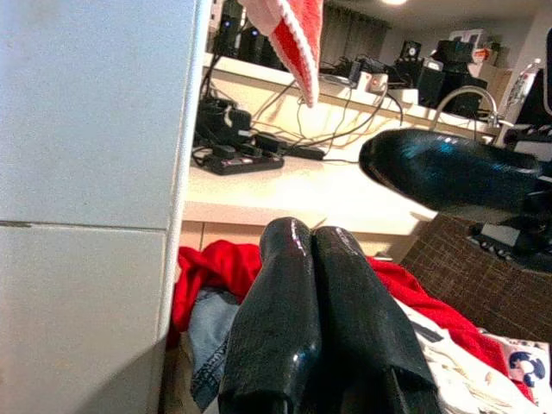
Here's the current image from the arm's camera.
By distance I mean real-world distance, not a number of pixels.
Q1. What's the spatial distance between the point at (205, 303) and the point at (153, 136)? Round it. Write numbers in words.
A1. Nineteen centimetres.

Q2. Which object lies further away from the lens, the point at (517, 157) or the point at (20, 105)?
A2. The point at (20, 105).

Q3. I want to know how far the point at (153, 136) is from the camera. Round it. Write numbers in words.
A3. Twenty-six centimetres.

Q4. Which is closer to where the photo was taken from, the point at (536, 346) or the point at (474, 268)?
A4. The point at (536, 346).

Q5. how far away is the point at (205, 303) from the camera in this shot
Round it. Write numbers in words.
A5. Thirty-seven centimetres.

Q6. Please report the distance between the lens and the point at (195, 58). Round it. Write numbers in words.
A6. Twenty-five centimetres.

